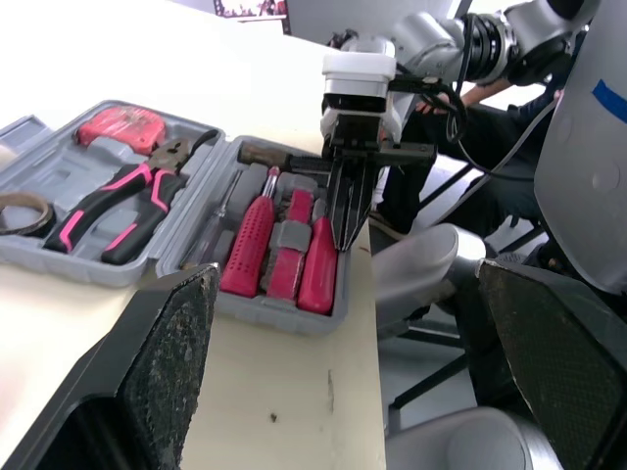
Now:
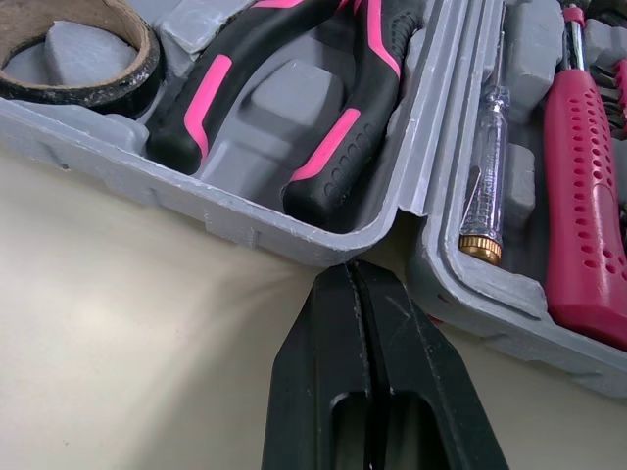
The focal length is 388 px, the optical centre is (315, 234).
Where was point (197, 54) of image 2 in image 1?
[70, 211]
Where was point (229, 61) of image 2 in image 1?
[82, 212]
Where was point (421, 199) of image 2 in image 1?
[160, 253]
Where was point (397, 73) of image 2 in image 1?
[163, 208]
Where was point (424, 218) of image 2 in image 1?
[158, 259]
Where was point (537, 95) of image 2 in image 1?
[243, 208]
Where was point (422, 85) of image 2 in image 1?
[172, 212]
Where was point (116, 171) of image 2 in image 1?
[29, 256]
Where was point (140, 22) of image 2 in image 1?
[45, 202]
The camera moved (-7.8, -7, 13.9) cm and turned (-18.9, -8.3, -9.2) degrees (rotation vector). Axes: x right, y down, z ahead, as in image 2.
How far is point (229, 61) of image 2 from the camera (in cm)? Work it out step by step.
In image 1: (82, 212)
Lens distortion: small
With the camera's turn undone = (82, 212) rotated by (18.9, 8.3, 9.2) degrees = (153, 49)
Shift in x = 153 - 229 = -76 px
Pixels from centre = 153 - 315 = -162 px
Depth = (focal length * move right - pixels from centre * move ahead) / shift = (388 * (-7.8) - (-162) * 13.9) / (-76) = (-3026.4 - (-2251.8)) / (-76) = -774.6 / (-76) = 10.2 cm
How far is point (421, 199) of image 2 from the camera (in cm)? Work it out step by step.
In image 1: (160, 253)
Lens distortion: small
With the camera's turn undone = (160, 253) rotated by (18.9, 8.3, 9.2) degrees = (226, 103)
Shift in x = 226 - 421 = -195 px
Pixels from centre = 226 - 315 = -89 px
Depth = (focal length * move right - pixels from centre * move ahead) / shift = (388 * (-7.8) - (-89) * 13.9) / (-195) = (-3026.4 - (-1237.1)) / (-195) = -1789.3 / (-195) = 9.2 cm
